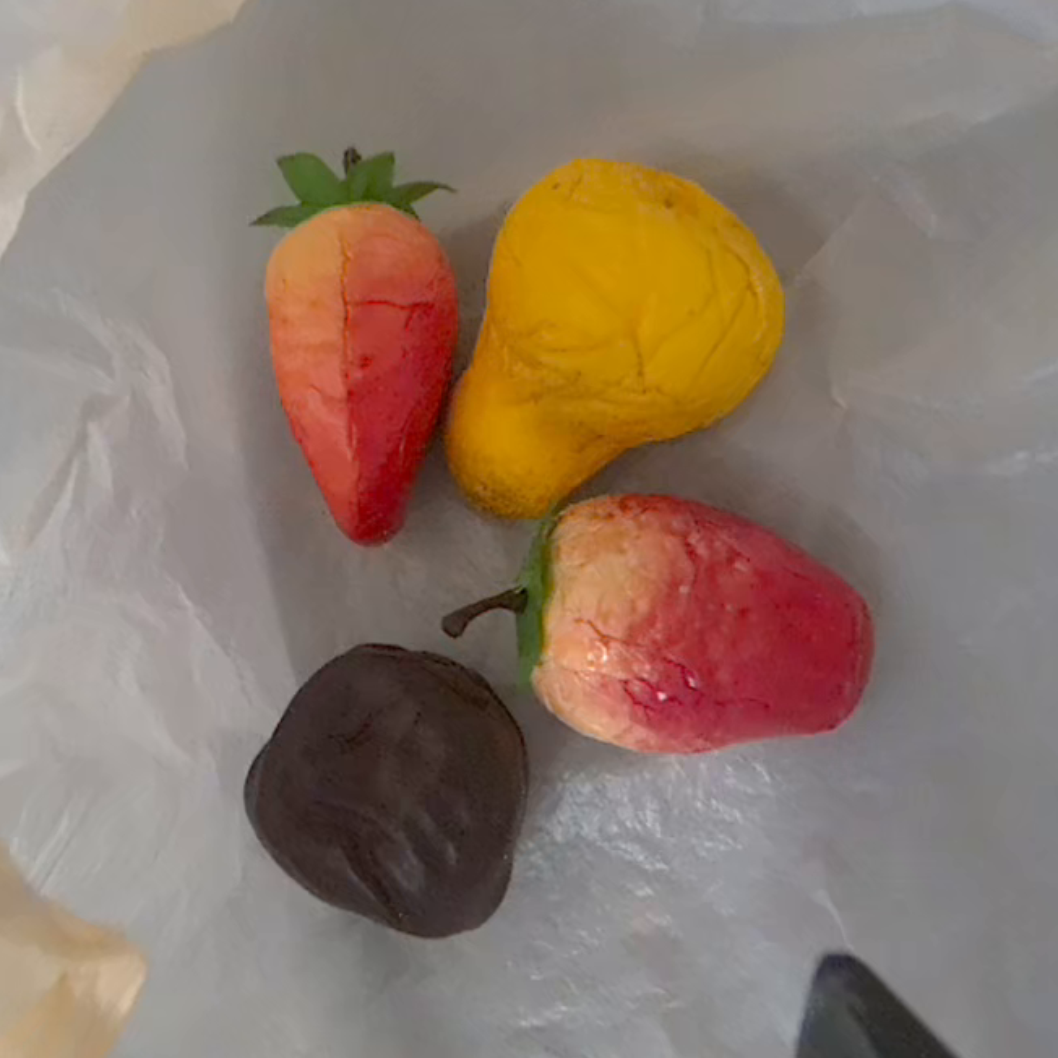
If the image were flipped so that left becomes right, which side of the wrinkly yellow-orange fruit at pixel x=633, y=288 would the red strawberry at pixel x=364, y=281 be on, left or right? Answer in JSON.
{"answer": "right"}
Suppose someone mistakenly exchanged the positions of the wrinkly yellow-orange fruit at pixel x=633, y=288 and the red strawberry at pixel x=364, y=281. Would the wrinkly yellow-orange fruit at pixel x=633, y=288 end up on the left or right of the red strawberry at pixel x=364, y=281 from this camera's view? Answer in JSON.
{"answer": "left"}
